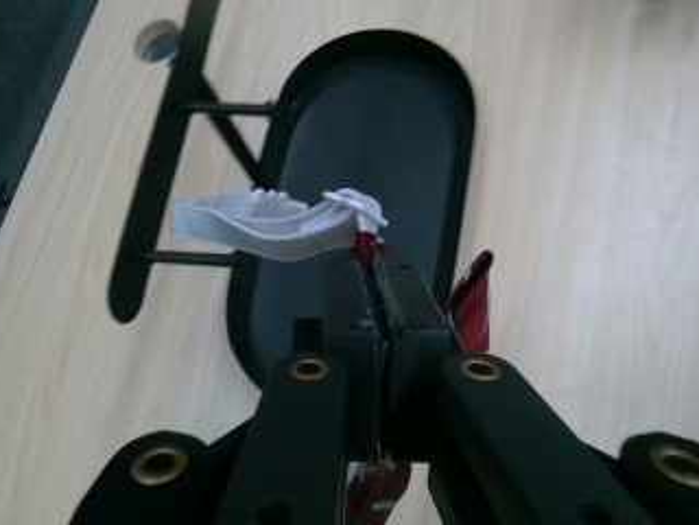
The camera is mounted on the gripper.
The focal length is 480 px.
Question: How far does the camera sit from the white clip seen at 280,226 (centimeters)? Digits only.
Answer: 15.4

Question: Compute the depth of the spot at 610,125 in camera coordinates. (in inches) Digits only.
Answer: 14.3

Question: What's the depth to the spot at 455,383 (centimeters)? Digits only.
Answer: 7.1

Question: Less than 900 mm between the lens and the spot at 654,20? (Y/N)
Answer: Y

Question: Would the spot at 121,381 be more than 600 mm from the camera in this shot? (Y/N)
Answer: N

